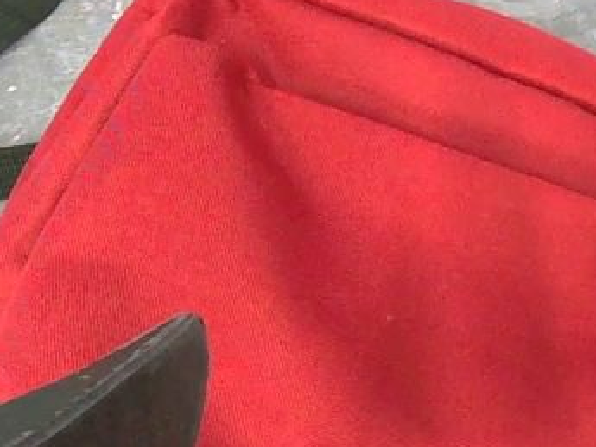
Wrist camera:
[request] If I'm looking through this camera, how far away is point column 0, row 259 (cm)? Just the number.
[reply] 29.7
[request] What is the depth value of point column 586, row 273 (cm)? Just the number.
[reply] 22.6
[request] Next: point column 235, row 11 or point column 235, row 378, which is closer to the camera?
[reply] point column 235, row 378
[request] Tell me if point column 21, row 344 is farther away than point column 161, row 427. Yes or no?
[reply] Yes
